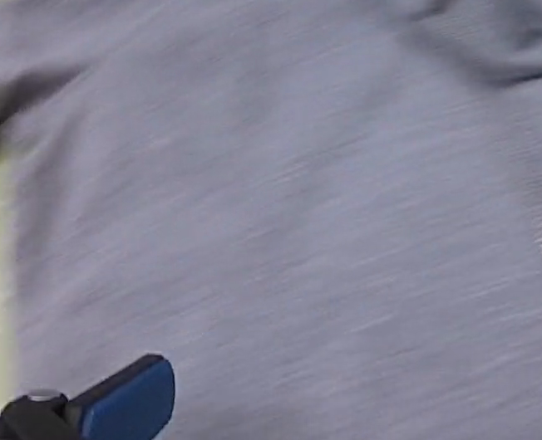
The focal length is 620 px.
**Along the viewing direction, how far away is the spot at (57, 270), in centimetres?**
20.9

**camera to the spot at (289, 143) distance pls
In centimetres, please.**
22.7

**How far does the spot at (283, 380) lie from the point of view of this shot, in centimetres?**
17.1

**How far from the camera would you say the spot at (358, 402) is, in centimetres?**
16.3

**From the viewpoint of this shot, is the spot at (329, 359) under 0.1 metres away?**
No

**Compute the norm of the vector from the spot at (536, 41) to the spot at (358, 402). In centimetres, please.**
17.3

